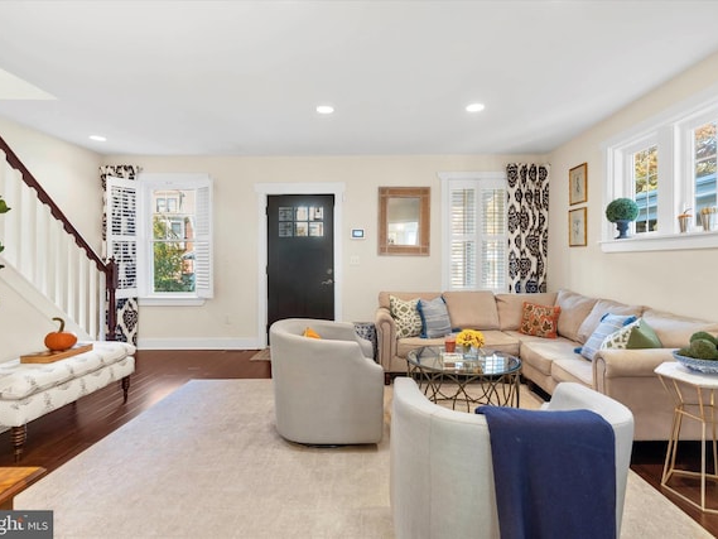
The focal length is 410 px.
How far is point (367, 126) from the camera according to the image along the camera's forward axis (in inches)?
168

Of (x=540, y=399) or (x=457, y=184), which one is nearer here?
(x=540, y=399)

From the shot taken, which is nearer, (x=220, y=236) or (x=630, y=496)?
(x=630, y=496)

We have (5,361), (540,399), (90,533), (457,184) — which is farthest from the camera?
(457,184)

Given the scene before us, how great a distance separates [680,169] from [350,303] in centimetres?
376

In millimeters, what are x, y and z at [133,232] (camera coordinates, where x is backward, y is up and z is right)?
(-5551, 490, -3010)

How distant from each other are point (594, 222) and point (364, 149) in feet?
9.10

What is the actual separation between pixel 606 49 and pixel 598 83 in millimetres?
593

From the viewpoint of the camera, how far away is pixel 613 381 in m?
2.40

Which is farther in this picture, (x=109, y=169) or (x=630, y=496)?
(x=109, y=169)

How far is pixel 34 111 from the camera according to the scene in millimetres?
4008

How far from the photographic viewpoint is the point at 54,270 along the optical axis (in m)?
3.72

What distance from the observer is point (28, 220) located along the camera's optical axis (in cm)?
347

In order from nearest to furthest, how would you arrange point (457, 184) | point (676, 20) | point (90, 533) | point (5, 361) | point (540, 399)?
1. point (90, 533)
2. point (676, 20)
3. point (5, 361)
4. point (540, 399)
5. point (457, 184)

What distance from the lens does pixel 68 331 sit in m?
3.73

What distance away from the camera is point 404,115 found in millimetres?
3929

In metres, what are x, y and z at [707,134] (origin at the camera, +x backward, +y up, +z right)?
(-2.93, 0.99, 2.55)

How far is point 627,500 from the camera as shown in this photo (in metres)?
2.11

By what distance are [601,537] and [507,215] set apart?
4.48 meters

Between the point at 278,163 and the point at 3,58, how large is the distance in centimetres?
296

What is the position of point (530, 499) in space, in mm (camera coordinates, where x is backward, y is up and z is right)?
(-1208, -684, 512)

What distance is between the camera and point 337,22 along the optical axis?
7.89 feet

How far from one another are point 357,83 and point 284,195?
2588mm
